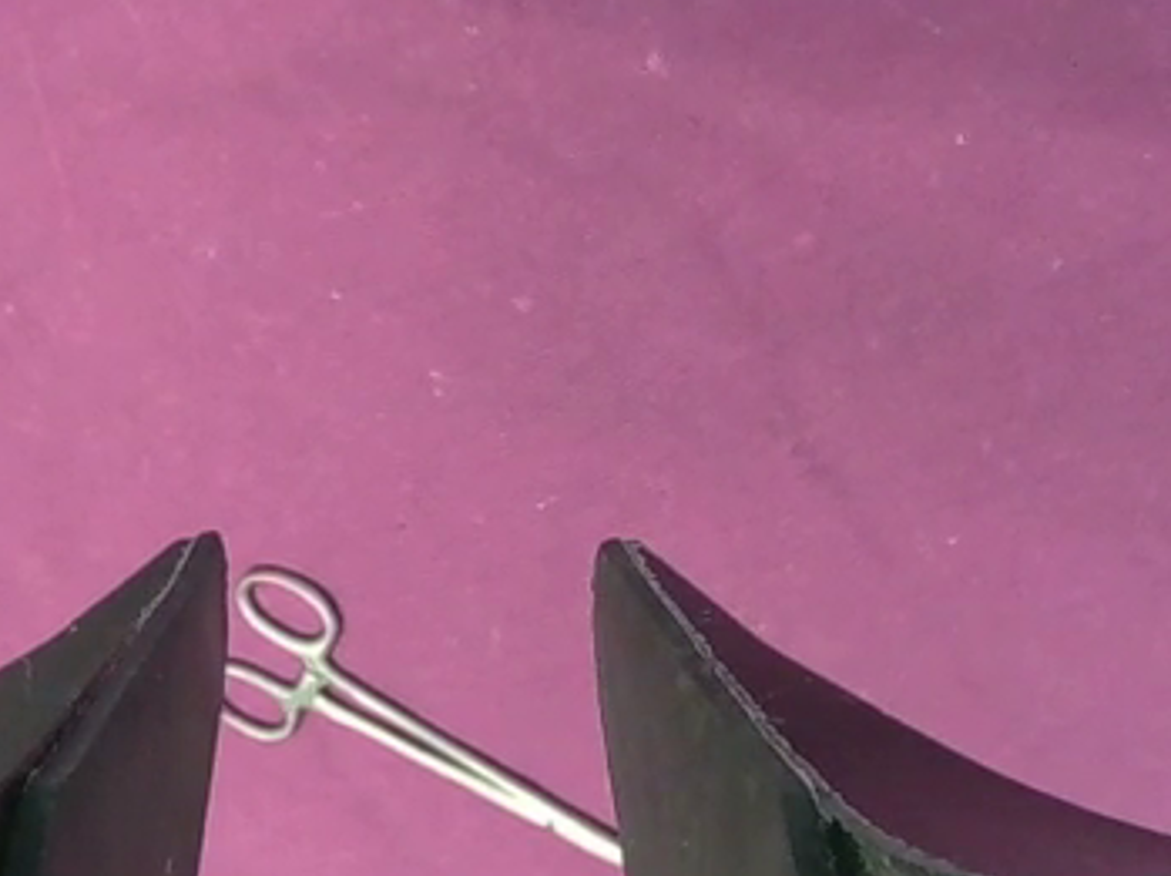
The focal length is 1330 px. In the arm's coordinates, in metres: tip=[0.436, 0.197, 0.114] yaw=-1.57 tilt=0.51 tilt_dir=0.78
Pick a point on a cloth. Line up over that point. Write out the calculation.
Cloth: at (427, 88)
Where the gripper would land: (620, 247)
Gap right in the picture: about -0.035 m
Gap up in the picture: about 0.025 m
Picture right, in the arm's axes = (cos(yaw), sin(yaw)) = (cos(-1.57), sin(-1.57)) = (0.001, -1.000)
Picture up, in the arm's axes = (-sin(yaw), cos(yaw)) = (1.000, 0.001)
Move = gap right * picture right + gap up * picture up = -0.035 * (0.001, -1.000) + 0.025 * (1.000, 0.001) = (0.025, 0.035) m
Goal = tip + move = (0.436, 0.197) + (0.025, 0.035) = (0.461, 0.232) m
Distance to move = sqrt(0.025^2 + 0.035^2) = 0.043 m
Lined up before the move (within 0.02 m)? 0.043 >= 0.02, so no
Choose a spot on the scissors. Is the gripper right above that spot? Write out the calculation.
Scissors: at (320, 689)
Where the gripper would land: (620, 247)
Gap right in the picture: about -0.066 m
Gap up in the picture: about -0.127 m
Picture right, in the arm's axes = (cos(yaw), sin(yaw)) = (cos(-1.57), sin(-1.57)) = (0.001, -1.000)
Picture up, in the arm's axes = (-sin(yaw), cos(yaw)) = (1.000, 0.001)
Move = gap right * picture right + gap up * picture up = -0.066 * (0.001, -1.000) + (-0.127) * (1.000, 0.001) = (-0.127, 0.066) m
Goal = tip + move = (0.436, 0.197) + (-0.127, 0.066) = (0.309, 0.263) m
Distance to move = sqrt((-0.127)^2 + 0.066^2) = 0.143 m
Lined up (within 0.02 m)? 0.143 >= 0.02, so no
